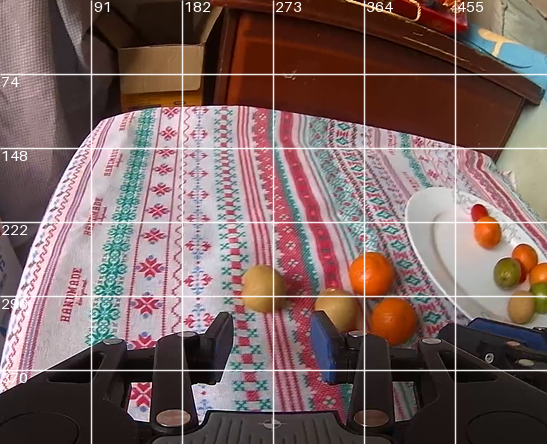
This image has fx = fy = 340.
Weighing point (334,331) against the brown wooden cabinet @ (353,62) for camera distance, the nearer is point (334,331).
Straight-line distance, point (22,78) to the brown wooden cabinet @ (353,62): 39.9 cm.
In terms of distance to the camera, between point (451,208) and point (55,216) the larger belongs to point (451,208).
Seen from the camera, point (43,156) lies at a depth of 37.8 cm.
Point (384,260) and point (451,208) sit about 16.0 cm from each other.
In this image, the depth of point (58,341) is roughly 15.3 cm.
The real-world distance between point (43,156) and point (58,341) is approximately 33.5 cm.
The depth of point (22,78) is 30.3 cm.
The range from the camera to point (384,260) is 22.1 cm.
